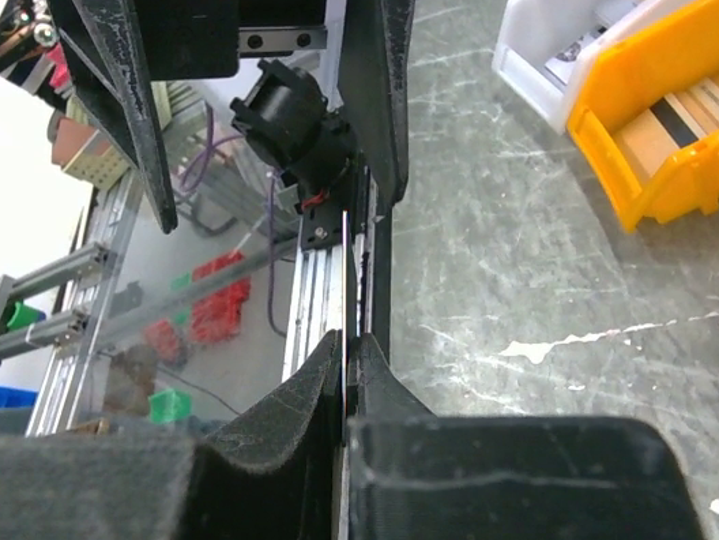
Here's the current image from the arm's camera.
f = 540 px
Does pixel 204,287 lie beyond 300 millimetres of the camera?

Yes.

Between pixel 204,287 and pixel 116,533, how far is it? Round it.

68 centimetres.

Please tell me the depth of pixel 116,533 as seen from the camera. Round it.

3 centimetres.

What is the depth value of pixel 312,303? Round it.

56 centimetres.

